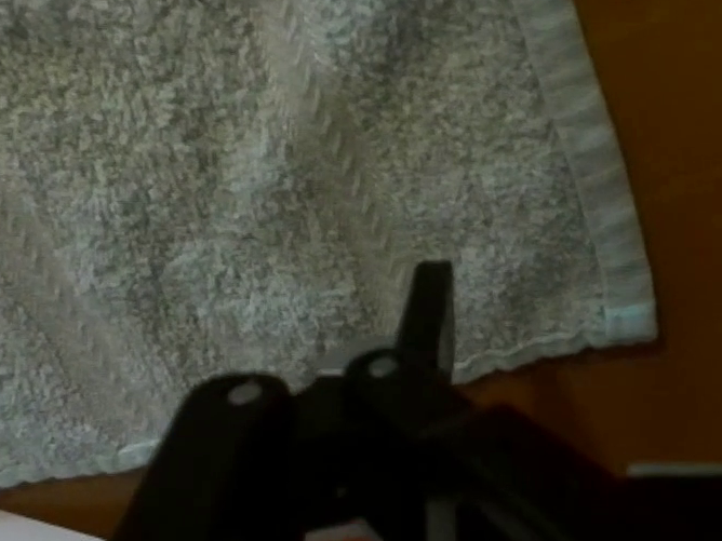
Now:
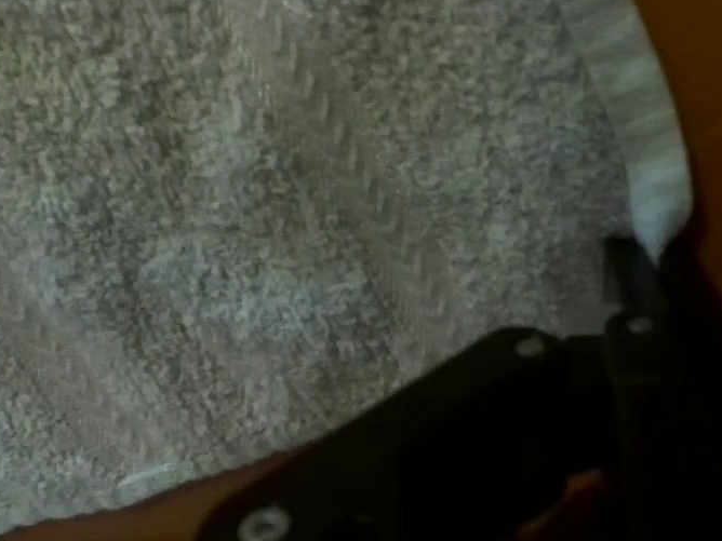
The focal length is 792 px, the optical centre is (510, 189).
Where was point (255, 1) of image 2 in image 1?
[292, 51]
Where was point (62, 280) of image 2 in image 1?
[99, 269]
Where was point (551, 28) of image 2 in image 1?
[530, 95]
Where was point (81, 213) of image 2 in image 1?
[124, 214]
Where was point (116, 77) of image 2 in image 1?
[171, 102]
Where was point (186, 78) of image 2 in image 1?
[228, 108]
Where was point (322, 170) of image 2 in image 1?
[329, 193]
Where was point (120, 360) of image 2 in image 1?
[138, 343]
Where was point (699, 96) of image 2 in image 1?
[649, 162]
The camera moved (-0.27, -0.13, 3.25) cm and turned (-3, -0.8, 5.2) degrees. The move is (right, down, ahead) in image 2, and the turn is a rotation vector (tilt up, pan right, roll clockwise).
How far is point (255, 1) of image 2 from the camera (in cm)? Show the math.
Match in image 1: (292, 51)
Lens distortion: small
With the camera's turn undone = (292, 51) rotated by (3, 0.8, -5.2) degrees = (288, 29)
Disparity in x = 288 - 255 = 33 px
Pixels from centre = 288 - 510 = -222 px
Depth = (focal length * move right - pixels from centre * move ahead) / disparity = (792 * (-0.27) - (-222) * 3.25) / 33 = (-213.84 - (-721.5)) / 33 = 507.66 / 33 = 15.4 cm
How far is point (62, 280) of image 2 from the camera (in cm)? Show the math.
Match in image 1: (99, 269)
Lens distortion: small
With the camera's turn undone = (99, 269) rotated by (3, 0.8, -5.2) degrees = (122, 263)
Disparity in x = 122 - 62 = 60 px
Pixels from centre = 122 - 510 = -388 px
Depth = (focal length * move right - pixels from centre * move ahead) / disparity = (792 * (-0.27) - (-388) * 3.25) / 60 = (-213.84 - (-1261)) / 60 = 1047.16 / 60 = 17.5 cm
